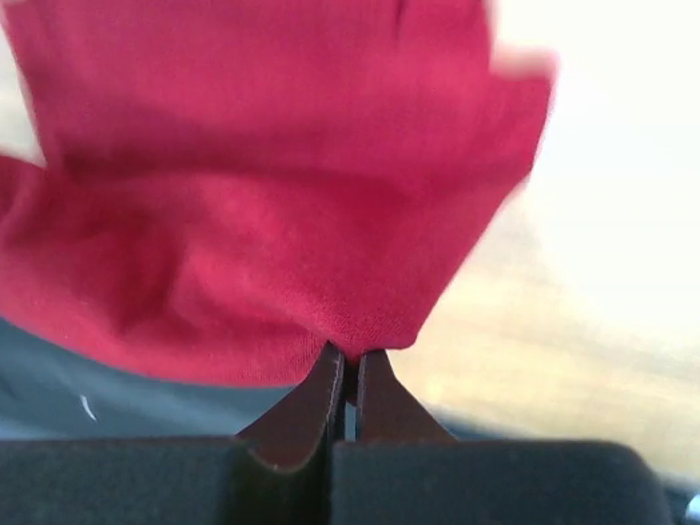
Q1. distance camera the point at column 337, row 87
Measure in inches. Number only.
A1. 10

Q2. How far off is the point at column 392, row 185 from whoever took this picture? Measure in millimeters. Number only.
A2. 254

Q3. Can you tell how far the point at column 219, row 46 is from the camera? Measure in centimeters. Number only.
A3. 26

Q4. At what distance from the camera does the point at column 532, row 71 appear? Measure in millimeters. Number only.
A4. 243

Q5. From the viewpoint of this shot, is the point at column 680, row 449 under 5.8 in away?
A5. No.

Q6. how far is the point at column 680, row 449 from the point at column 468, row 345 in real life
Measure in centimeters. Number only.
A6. 15

